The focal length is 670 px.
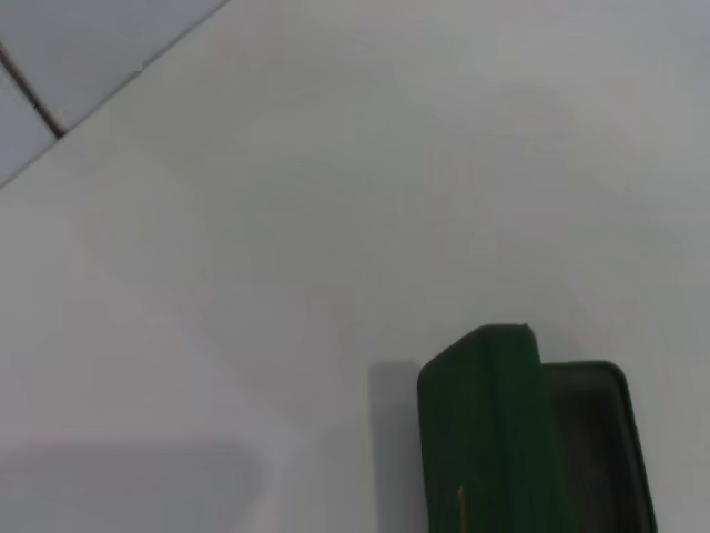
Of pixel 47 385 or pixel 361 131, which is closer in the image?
pixel 47 385

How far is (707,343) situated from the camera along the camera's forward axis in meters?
0.280

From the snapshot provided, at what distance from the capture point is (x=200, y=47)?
13.37 inches

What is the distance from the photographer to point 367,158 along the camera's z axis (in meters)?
0.315

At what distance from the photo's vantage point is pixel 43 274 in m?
0.297

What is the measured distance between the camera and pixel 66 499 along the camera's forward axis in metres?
0.263

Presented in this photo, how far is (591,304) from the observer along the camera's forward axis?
287mm

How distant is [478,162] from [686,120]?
0.328 ft

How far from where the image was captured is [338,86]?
33.0cm

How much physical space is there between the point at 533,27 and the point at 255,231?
17.3cm

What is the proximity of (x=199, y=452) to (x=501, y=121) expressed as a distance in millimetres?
201

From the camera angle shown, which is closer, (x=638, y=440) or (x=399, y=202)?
(x=638, y=440)

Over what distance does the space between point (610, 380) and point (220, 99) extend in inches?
8.50

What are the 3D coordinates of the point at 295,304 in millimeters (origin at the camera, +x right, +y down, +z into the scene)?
(-22, 15, 290)

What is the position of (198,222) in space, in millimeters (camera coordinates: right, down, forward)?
(-67, -21, 305)

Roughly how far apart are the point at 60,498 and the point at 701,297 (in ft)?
0.892

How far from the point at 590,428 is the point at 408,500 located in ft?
0.242

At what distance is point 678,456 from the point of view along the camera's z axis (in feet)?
0.864

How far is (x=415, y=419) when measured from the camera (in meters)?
0.271

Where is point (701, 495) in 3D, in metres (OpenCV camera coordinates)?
(0.134, 0.086, 0.258)
